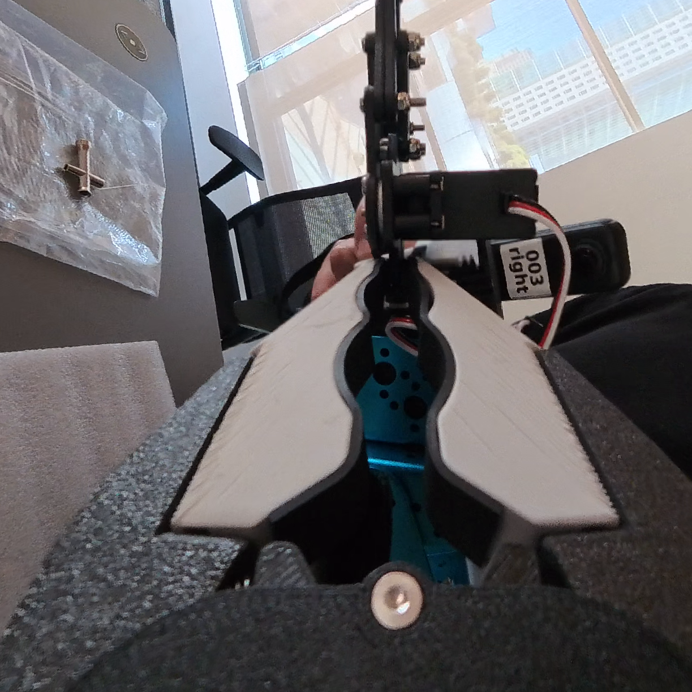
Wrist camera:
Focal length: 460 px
From the viewpoint, the point at (211, 205) is farther than the point at (125, 394) by approximately 49.5 inches.
From the viewpoint, the point at (270, 80) is farther than the point at (478, 403) by approximately 84.9 inches.
From the viewpoint, the point at (70, 299) is farther than the point at (662, 510) by approximately 10.0 inches.
